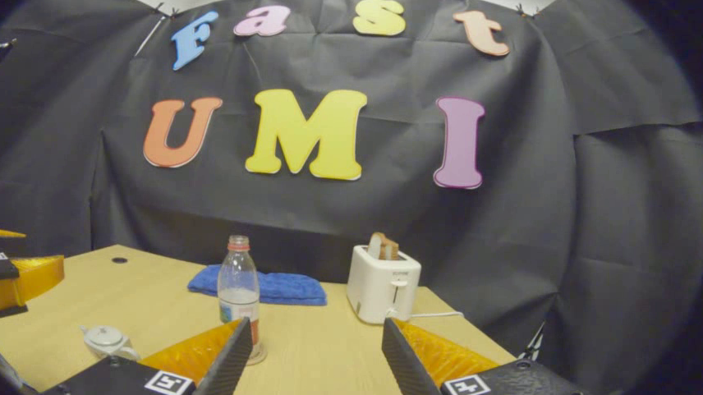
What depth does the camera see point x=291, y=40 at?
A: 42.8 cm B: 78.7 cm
B
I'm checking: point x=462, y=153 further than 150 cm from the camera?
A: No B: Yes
A
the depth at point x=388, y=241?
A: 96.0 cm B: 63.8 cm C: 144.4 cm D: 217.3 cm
B
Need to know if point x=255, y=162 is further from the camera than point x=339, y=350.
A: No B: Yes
B
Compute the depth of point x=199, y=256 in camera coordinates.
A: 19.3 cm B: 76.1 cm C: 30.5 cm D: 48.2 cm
B
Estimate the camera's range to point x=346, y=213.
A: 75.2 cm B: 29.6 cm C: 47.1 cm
A
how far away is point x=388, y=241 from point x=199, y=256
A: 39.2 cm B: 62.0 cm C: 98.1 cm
B
